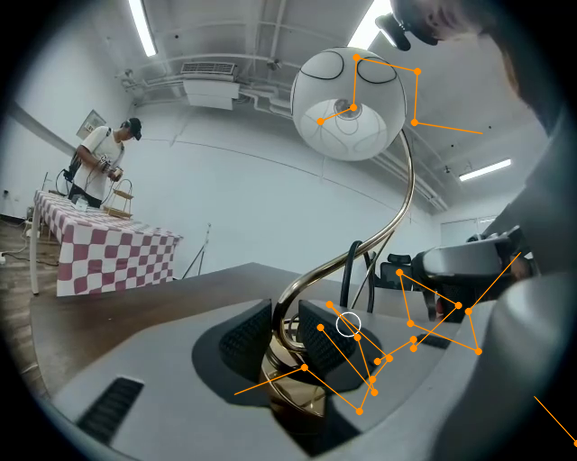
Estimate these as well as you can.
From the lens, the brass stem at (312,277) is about 0.11 meters away.
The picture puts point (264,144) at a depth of 1.94 meters.
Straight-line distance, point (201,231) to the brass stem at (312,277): 1.94 meters.
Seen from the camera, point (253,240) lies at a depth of 1.80 meters.
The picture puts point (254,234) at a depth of 1.81 meters.
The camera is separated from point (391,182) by 2.51 meters.
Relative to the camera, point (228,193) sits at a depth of 1.77 meters.
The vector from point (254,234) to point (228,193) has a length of 0.69 meters.
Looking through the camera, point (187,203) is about 1.63 meters away.
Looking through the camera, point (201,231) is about 1.65 meters away.
